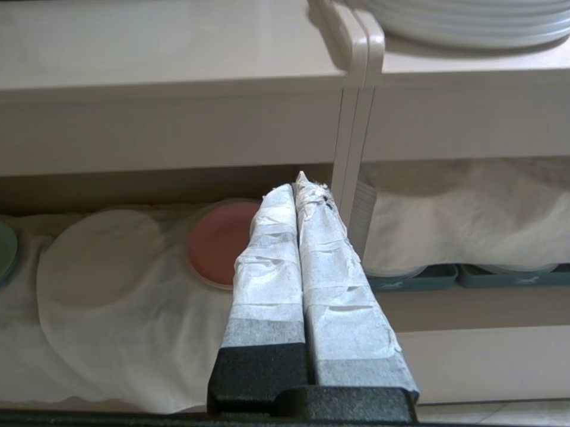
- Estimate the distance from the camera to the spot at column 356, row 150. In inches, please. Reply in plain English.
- Looks like 16.2 inches.
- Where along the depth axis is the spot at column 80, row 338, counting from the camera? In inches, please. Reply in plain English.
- Somewhere near 25.5 inches.
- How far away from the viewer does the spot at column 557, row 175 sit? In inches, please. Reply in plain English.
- 25.4 inches.
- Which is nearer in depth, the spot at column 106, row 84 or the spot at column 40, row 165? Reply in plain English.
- The spot at column 106, row 84.
